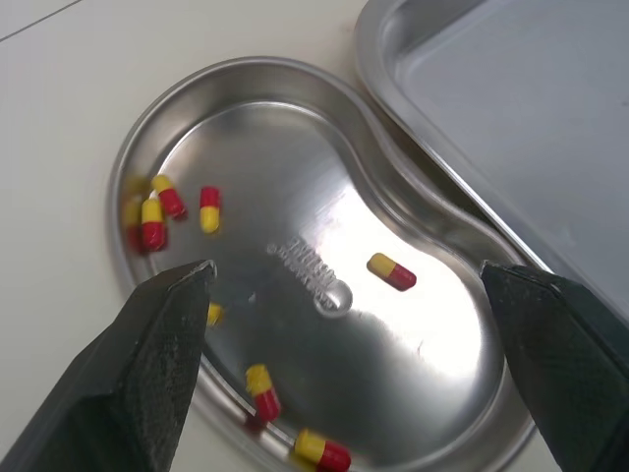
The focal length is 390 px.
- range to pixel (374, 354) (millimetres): 152
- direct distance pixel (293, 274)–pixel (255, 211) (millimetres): 32
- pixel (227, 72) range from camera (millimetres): 157
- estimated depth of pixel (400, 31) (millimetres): 179
